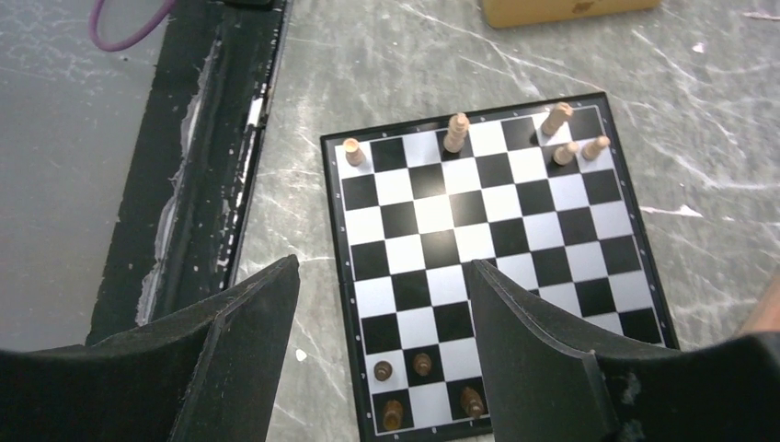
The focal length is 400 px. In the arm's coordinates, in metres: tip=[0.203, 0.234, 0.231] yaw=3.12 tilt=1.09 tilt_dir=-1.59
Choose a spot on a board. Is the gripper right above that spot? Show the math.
Board: pixel (434, 209)
Spot straight below the gripper: (396, 291)
Error right in the picture: about 0.035 m
Error up in the picture: about 0.074 m
Picture right, in the arm's axes = (cos(yaw), sin(yaw)) = (cos(3.12), sin(3.12)) = (-1.000, 0.022)
Picture up, in the arm's axes = (-sin(yaw), cos(yaw)) = (-0.022, -1.000)
Move = error right * picture right + error up * picture up = 0.035 * (-1.000, 0.022) + 0.074 * (-0.022, -1.000) = (-0.037, -0.073) m
New position = tip + move = (0.203, 0.234) + (-0.037, -0.073) = (0.166, 0.161) m
Distance to move = sqrt((-0.037)^2 + (-0.073)^2) = 0.082 m
Lined up (within 0.02 m)? 0.082 >= 0.02, so no
